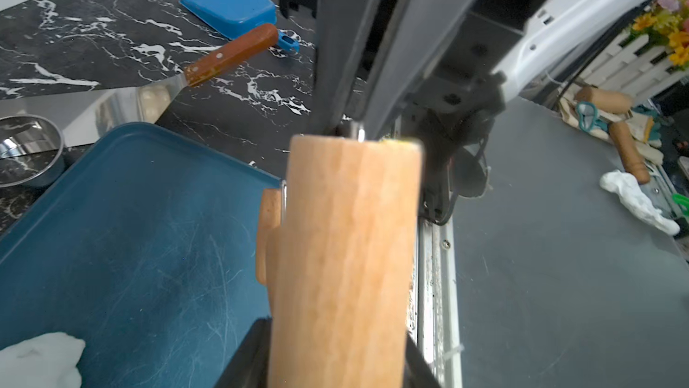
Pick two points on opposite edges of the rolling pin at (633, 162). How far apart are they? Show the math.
Physical size ≈ 11.9 cm
Edges: (615, 122), (643, 184)
Size in pixels = √((643 − 615)² + (184 − 122)²) = 68 px
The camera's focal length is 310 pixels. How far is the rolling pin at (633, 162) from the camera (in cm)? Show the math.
Distance = focal length × physical size ÷ size in pixels = 310 × 11.9 ÷ 68 = 54.2 cm
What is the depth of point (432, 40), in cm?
8.3
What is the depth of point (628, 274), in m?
0.438
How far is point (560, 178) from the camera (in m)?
0.515
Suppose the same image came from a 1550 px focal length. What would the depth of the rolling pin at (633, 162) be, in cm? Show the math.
Distance = focal length × physical size ÷ size in pixels = 1550 × 11.9 ÷ 68 = 271.2 cm
